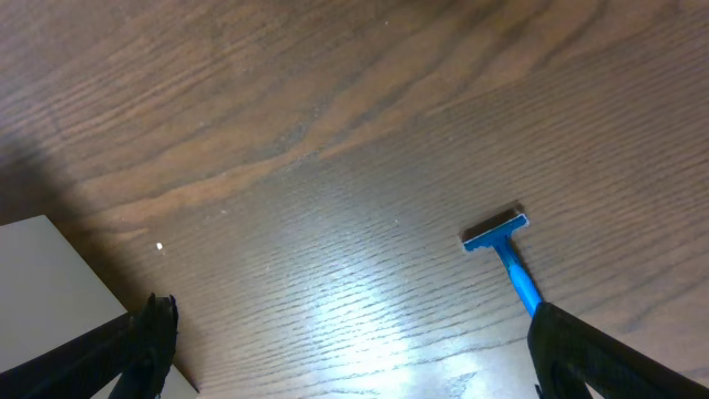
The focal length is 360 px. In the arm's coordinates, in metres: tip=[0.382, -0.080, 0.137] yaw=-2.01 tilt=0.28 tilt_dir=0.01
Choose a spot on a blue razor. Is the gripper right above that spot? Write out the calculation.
Blue razor: pixel (491, 234)
Where the gripper would land: (379, 210)
Offset right in the picture: about 0.071 m
Offset up in the picture: about -0.012 m
Picture right, in the arm's axes = (cos(yaw), sin(yaw)) = (cos(-2.01), sin(-2.01)) = (-0.425, -0.905)
Picture up, in the arm's axes = (-sin(yaw), cos(yaw)) = (0.905, -0.425)
Move = offset right * picture right + offset up * picture up = 0.071 * (-0.425, -0.905) + (-0.012) * (0.905, -0.425) = (-0.041, -0.059) m
New position = tip + move = (0.382, -0.080) + (-0.041, -0.059) = (0.341, -0.139) m
Length of the move = sqrt((-0.041)^2 + (-0.059)^2) = 0.072 m
Lined up (within 0.02 m)? 0.072 >= 0.02, so no
